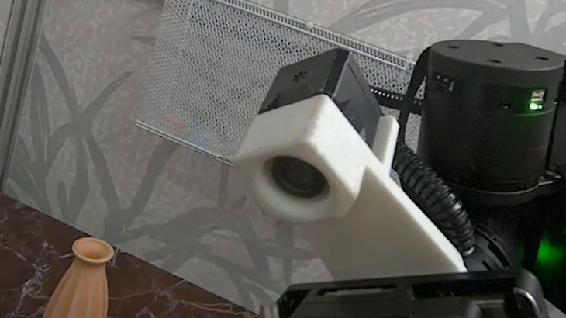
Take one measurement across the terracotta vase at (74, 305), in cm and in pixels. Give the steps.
True size ~ 5.4 cm
Edge pixels: (50, 298), (106, 316)
Size in the image = sqrt((106 - 50)**2 + (316 - 298)**2) = 59 px
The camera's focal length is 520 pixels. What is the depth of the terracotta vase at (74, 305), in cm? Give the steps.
Depth = focal length * true size / size in the image = 520 * 5.4 / 59 = 47.6 cm
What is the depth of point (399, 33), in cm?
69.7
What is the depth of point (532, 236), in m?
0.252
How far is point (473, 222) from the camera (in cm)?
22.7
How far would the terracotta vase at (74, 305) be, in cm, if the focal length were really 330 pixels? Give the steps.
Depth = focal length * true size / size in the image = 330 * 5.4 / 59 = 30.2 cm
